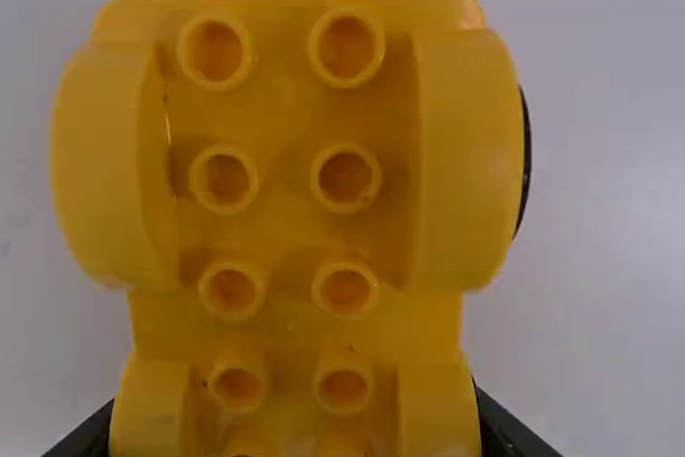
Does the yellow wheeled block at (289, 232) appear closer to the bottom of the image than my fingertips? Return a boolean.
False
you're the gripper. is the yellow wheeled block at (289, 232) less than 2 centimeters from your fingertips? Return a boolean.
False
